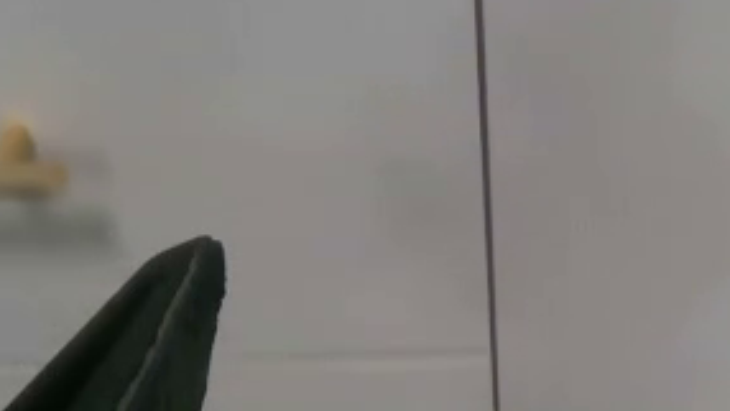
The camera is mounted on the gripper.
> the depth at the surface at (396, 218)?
13.0in.
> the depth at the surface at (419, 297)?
14.1in.
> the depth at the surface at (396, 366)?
15.2in.
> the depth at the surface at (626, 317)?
14.0in.
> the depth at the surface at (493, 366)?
15.1in.
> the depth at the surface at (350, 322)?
14.6in.
